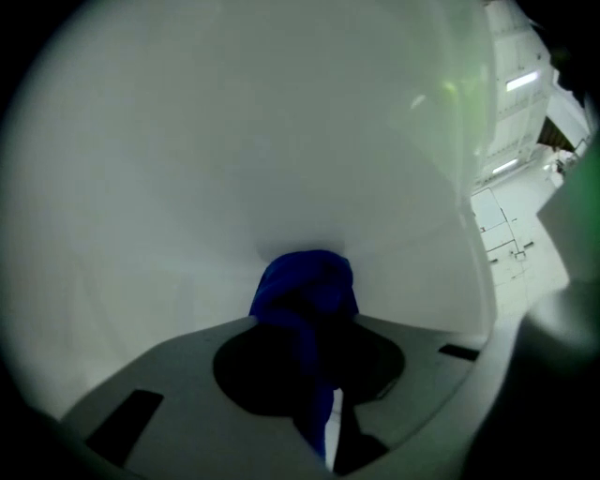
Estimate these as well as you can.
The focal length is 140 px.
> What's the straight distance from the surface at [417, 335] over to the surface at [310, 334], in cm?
6.0
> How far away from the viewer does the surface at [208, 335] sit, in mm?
55
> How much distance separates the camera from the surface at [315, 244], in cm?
9.9
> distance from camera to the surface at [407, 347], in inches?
1.6
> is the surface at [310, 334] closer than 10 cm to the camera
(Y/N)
Y
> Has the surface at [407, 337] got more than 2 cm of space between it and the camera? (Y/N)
Y
